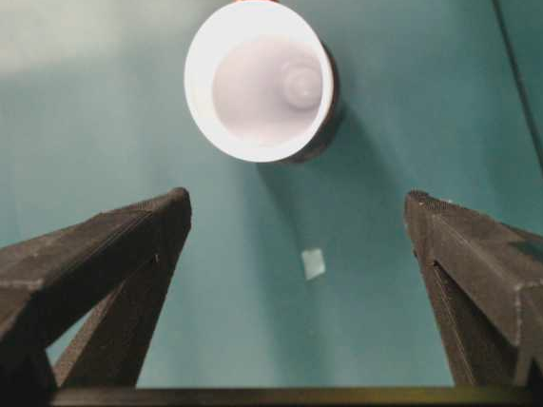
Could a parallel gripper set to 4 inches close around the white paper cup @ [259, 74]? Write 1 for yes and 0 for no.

1

